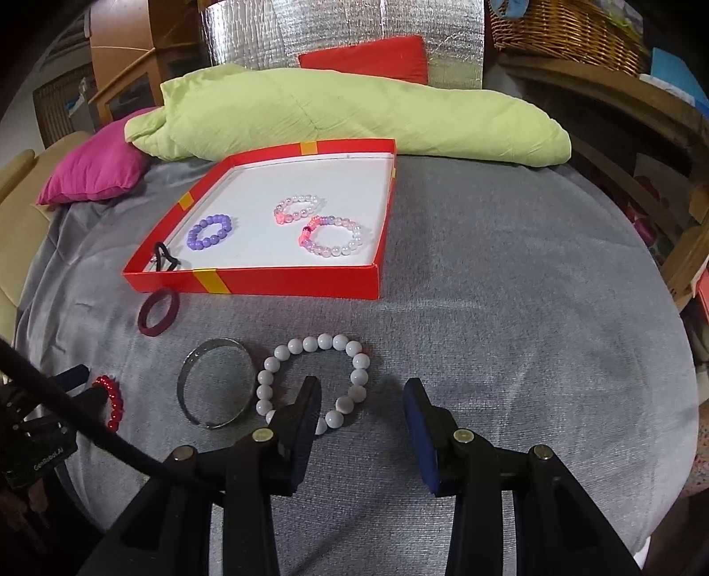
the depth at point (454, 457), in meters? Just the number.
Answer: 0.067
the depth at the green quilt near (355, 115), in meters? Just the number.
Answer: 0.346
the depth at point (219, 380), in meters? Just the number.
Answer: 0.155
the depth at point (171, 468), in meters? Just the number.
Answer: 0.053
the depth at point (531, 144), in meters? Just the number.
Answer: 0.308
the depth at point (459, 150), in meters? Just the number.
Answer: 0.345
